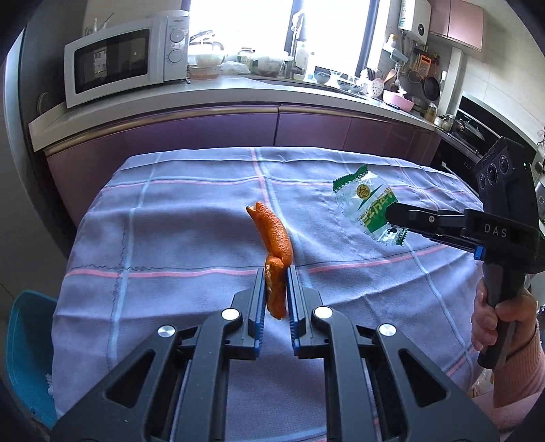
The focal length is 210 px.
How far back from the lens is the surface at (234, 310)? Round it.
It's 3 inches away.
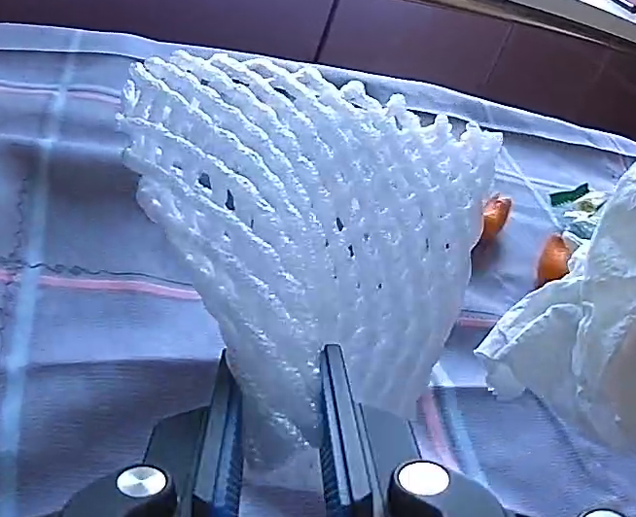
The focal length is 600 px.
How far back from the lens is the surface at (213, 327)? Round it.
It's 9 inches away.
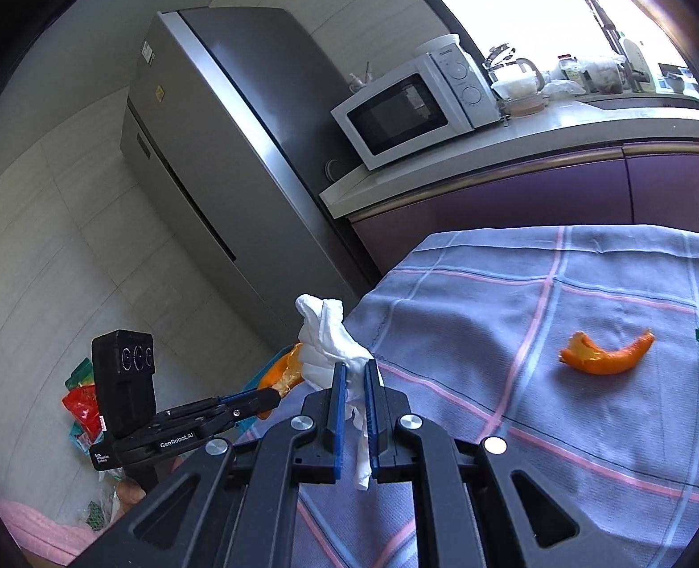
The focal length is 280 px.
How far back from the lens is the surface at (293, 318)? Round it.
It's 45 inches away.
